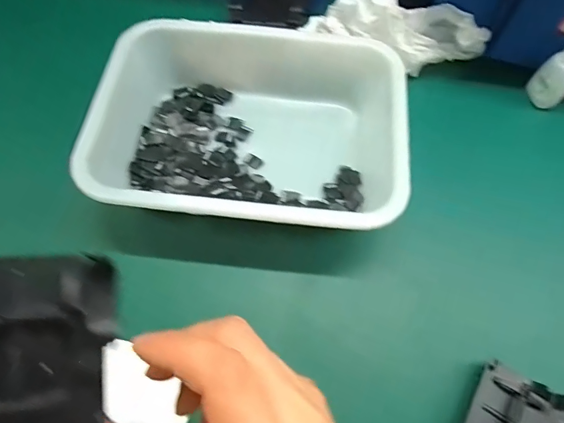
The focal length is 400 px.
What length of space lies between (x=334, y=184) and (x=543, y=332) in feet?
0.674

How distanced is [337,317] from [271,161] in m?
0.150

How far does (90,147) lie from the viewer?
0.308 m

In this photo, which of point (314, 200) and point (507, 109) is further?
point (507, 109)

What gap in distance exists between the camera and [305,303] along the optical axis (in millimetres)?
326

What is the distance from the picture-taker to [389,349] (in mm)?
305

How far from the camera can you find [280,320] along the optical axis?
0.326 meters

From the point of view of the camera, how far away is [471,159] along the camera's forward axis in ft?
1.282

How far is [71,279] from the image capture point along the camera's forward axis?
0.168 meters

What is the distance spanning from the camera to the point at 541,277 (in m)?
0.341

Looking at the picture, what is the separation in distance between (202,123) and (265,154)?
0.068m

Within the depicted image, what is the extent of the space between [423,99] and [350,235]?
0.190 metres

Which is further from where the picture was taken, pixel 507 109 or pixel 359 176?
pixel 507 109

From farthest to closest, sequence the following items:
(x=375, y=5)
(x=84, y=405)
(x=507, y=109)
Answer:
(x=507, y=109)
(x=375, y=5)
(x=84, y=405)

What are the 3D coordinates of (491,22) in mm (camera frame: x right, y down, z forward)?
(200, -181, 385)

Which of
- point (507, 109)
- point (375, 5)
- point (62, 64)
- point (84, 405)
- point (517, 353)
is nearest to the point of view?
point (84, 405)

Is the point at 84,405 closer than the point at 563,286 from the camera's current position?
Yes

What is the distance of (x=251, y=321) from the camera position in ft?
1.066

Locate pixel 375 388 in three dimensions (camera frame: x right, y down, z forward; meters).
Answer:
(0.070, 0.131, 0.299)

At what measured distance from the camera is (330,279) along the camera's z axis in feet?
1.067

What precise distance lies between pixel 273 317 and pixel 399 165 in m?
0.156

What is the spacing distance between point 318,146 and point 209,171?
0.106 metres

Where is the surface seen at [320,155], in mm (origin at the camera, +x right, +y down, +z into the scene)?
(36, -53, 377)
